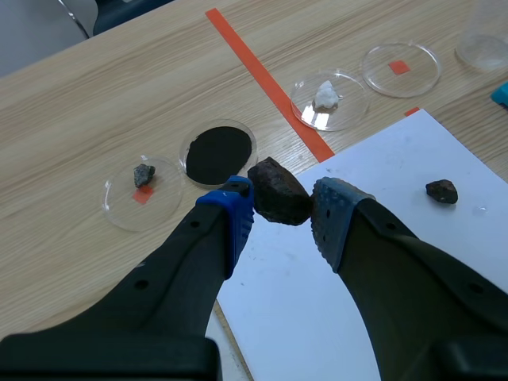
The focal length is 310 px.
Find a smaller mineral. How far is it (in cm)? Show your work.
Location: (441, 190)
Edges: (441, 179), (441, 202)
Size in the image = 202 - 179 = 23 px
True size ~ 2.2 cm
Distance = focal length * true size / size in the image = 310 * 2.2 / 23 = 29.7 cm
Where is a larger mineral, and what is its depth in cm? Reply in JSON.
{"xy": [282, 202], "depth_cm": 14.9}
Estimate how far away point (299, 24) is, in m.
0.446
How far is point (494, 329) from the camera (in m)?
0.061
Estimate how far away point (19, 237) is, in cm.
34.4
